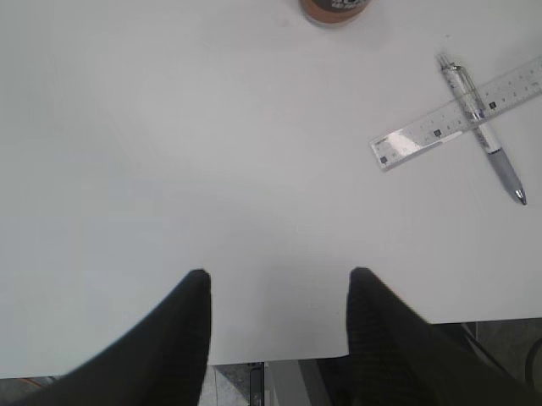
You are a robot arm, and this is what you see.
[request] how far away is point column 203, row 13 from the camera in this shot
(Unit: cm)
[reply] 34.1 cm or so.
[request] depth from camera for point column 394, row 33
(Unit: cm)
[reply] About 35.3 cm from the camera.
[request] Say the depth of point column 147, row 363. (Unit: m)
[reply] The camera is 0.073 m from point column 147, row 363.
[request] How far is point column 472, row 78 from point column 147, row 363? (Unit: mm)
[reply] That's roughly 368 mm.
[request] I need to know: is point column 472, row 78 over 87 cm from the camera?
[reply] Nope.
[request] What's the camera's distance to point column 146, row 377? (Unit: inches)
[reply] It's roughly 2.7 in from the lens.
